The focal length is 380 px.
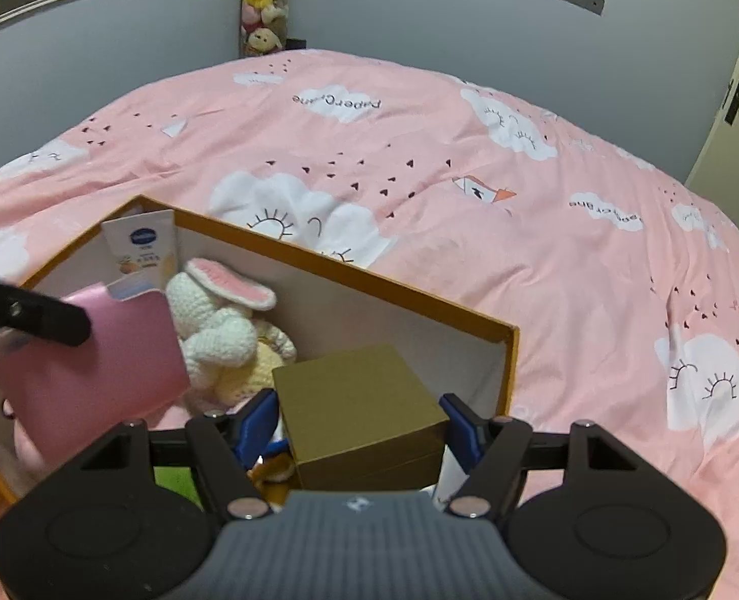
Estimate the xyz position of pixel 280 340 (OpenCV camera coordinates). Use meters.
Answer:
(-0.062, 0.028, 0.259)

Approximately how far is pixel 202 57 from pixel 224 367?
6.751 feet

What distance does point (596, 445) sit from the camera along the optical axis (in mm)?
76

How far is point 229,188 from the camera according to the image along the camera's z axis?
0.394m

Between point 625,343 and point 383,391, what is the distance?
0.296m

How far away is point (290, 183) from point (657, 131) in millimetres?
1959

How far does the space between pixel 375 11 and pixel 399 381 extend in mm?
2114

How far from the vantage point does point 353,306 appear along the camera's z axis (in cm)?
23.7

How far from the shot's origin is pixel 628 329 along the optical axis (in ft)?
1.044

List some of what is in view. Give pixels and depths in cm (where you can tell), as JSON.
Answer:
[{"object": "pink wallet", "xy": [93, 358]}, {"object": "gold box", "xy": [360, 403], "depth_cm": 12.8}, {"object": "pink bedspread", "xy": [467, 196], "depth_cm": 44.3}]

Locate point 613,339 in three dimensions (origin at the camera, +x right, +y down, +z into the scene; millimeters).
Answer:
(228, 35, 299)

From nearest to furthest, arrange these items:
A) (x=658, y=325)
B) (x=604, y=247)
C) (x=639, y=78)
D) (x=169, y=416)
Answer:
(x=169, y=416) < (x=658, y=325) < (x=604, y=247) < (x=639, y=78)

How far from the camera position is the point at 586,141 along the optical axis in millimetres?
866

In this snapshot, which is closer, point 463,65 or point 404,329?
point 404,329

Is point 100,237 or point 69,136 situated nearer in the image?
point 100,237

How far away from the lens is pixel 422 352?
0.240 metres

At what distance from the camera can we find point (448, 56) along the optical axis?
5.325ft

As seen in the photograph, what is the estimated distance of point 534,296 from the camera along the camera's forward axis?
30.6 centimetres
